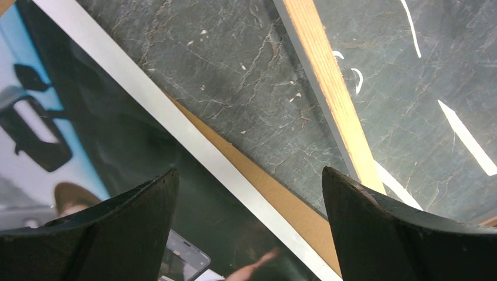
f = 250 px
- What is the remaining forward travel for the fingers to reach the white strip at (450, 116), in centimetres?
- Around 6.2 cm.
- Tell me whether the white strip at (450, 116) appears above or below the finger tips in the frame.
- Above.
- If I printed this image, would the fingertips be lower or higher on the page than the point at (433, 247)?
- Higher.
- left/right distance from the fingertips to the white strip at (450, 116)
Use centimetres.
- Right: 16.2 cm.
